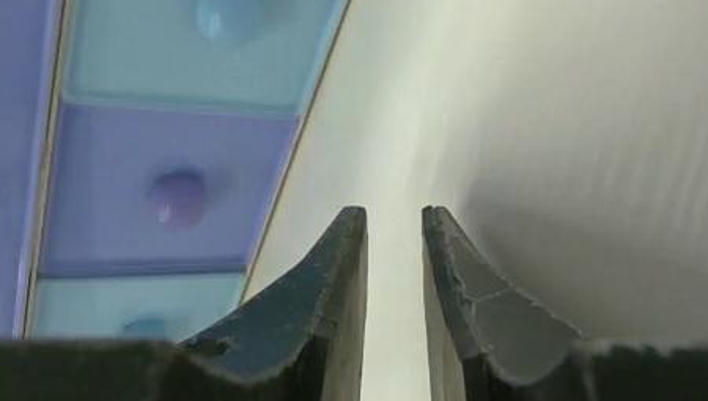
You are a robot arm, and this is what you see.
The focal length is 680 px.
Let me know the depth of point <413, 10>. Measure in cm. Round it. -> 17 cm
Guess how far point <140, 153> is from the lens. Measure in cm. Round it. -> 22 cm
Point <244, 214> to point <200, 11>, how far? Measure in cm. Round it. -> 9 cm
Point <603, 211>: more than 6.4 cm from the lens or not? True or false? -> True
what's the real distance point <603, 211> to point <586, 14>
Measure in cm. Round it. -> 4 cm
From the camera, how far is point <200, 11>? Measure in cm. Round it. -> 19 cm
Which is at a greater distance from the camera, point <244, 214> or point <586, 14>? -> Point <244, 214>
